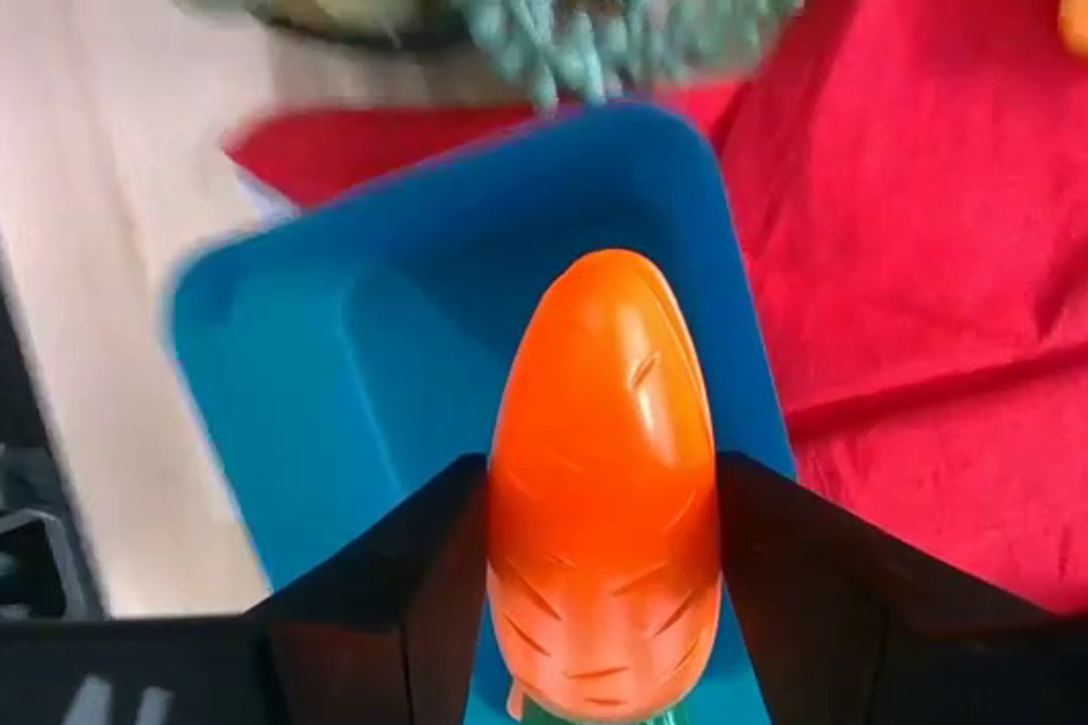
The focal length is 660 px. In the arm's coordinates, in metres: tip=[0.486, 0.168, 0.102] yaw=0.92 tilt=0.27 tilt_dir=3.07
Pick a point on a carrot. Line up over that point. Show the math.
Carrot: pixel (605, 544)
Where the gripper would land: (611, 480)
Gap right in the picture ≈ 0.000 m
Gap up in the picture ≈ -0.002 m
Picture right, in the arm's axes = (cos(yaw), sin(yaw)) = (cos(0.92), sin(0.92)) = (0.606, 0.796)
Picture up, in the arm's axes = (-sin(yaw), cos(yaw)) = (-0.796, 0.606)
Move = gap right × picture right + gap up × picture up = 0.000 × (0.606, 0.796) + (-0.002) × (-0.796, 0.606) = (0.002, -0.001) m
New position = tip + move = (0.486, 0.168) + (0.002, -0.001) = (0.488, 0.167) m
Distance to move = √(0.002² + (-0.001)²) = 0.002 m
Already lined up (within 0.02 m)? 0.002 < 0.02, so yes
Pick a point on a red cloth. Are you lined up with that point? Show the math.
Red cloth: pixel (958, 174)
Where the gripper would land: (611, 480)
Gap right in the picture ≈ 0.091 m
Gap up in the picture ≈ 0.063 m
Picture right, in the arm's axes = (cos(yaw), sin(yaw)) = (cos(0.92), sin(0.92)) = (0.606, 0.796)
Picture up, in the arm's axes = (-sin(yaw), cos(yaw)) = (-0.796, 0.606)
Move = gap right × picture right + gap up × picture up = 0.091 × (0.606, 0.796) + 0.063 × (-0.796, 0.606) = (0.005, 0.111) m
New position = tip + move = (0.486, 0.168) + (0.005, 0.111) = (0.491, 0.279) m
Distance to move = √(0.005² + 0.111²) = 0.111 m
Lined up (within 0.02 m)? 0.111 ≥ 0.02, so no
